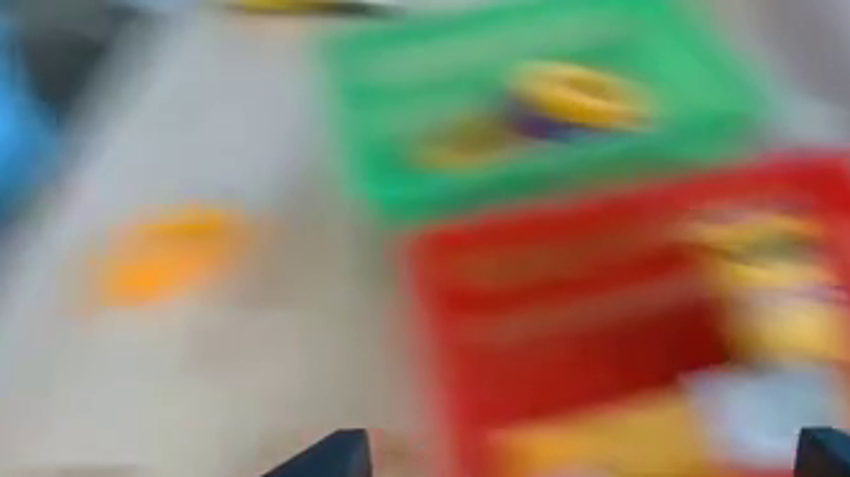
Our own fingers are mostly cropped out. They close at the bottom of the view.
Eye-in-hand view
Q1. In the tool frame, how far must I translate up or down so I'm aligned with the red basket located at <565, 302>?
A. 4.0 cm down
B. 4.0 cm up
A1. A

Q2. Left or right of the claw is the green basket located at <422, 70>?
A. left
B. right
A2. A

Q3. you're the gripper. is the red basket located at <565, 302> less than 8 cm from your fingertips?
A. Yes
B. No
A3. B

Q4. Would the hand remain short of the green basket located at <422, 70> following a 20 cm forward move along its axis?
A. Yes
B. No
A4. A

